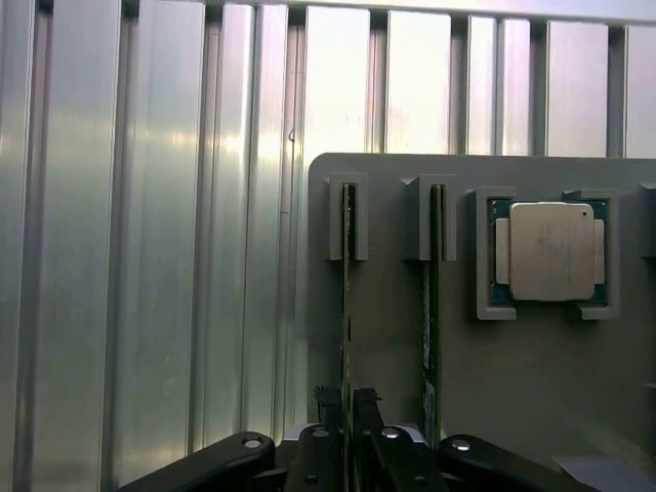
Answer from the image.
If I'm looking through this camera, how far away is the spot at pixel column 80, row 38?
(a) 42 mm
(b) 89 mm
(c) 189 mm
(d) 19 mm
c

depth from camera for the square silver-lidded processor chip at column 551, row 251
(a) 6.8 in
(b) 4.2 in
a

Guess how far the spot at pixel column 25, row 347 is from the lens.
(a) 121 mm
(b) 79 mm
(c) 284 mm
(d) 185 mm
d

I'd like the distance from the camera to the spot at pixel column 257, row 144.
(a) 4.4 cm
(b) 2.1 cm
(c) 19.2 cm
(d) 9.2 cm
c

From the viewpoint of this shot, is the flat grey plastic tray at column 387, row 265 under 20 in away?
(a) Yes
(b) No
a

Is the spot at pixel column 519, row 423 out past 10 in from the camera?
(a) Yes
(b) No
b

